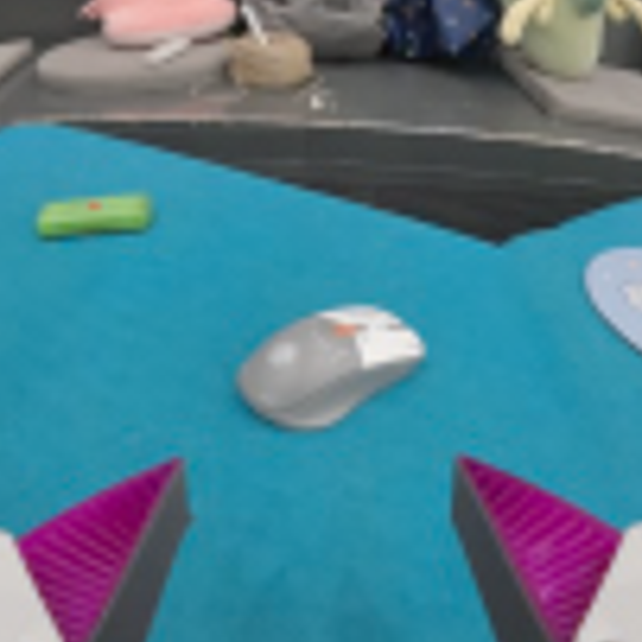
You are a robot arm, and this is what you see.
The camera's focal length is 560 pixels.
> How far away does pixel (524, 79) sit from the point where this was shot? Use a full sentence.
The camera sees pixel (524, 79) at a depth of 102.9 cm.
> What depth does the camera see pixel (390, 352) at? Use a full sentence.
The distance between the lens and pixel (390, 352) is 35.6 cm.
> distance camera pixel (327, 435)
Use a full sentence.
Pixel (327, 435) appears at a camera distance of 32.9 cm.
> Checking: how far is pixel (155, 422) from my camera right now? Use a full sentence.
Pixel (155, 422) appears at a camera distance of 32.8 cm.
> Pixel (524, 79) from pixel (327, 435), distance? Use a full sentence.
Measured in 3D, the distance from pixel (524, 79) to pixel (327, 435) is 99.4 cm.
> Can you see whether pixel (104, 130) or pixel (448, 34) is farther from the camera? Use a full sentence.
Checking pixel (104, 130) against pixel (448, 34), the farther from the camera turns out to be pixel (448, 34).
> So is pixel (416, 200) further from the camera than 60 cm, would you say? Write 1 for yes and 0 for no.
1
